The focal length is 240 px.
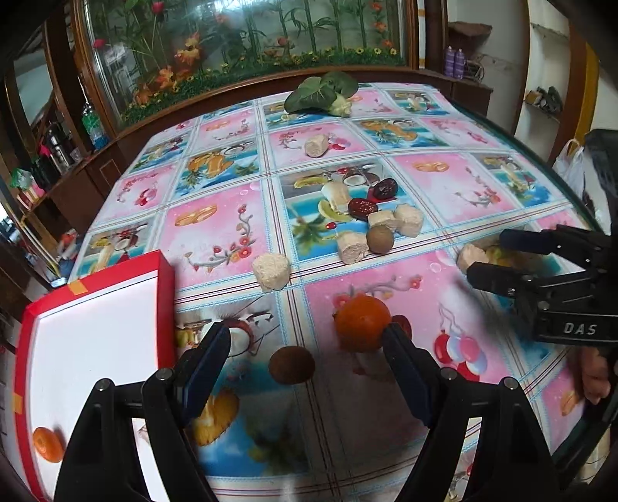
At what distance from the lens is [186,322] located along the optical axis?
166mm

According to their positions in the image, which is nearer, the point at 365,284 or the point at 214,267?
the point at 365,284

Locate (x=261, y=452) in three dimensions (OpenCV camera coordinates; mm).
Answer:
(-27, 114, 106)

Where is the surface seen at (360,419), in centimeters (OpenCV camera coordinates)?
(3.1, 9.2, 11.4)

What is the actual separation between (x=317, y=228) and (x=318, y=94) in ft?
1.020

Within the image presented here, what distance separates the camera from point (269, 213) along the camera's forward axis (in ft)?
0.751

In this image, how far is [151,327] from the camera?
0.520 feet

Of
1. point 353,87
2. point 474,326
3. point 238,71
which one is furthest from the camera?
point 238,71

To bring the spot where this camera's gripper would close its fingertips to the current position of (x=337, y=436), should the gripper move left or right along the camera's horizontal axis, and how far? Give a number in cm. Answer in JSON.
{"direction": "right", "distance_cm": 1.8}

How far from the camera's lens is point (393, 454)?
0.096 metres

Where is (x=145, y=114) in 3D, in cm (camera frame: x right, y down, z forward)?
(-88.1, -80.5, 89.2)

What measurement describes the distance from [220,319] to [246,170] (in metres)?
0.200

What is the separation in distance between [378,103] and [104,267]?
0.574m

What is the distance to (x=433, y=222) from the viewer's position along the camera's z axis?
0.654ft

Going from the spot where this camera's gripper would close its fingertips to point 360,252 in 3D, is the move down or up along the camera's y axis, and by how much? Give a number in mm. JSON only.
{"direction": "up", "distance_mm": 41}

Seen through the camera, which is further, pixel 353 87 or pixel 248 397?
pixel 353 87

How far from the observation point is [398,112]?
0.389 m

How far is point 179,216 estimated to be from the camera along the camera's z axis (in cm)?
24.8

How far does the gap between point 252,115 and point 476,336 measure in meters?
0.519

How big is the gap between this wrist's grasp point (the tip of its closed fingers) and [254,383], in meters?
0.054

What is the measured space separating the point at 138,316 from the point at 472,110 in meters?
0.753

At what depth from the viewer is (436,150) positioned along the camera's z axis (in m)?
0.281

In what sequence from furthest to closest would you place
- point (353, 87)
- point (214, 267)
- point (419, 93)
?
point (419, 93), point (353, 87), point (214, 267)

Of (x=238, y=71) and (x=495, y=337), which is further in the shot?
(x=238, y=71)

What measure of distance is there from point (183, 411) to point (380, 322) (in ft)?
0.332

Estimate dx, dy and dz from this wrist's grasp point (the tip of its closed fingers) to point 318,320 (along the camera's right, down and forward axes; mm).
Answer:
(8, 5, 27)

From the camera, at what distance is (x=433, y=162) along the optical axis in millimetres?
262
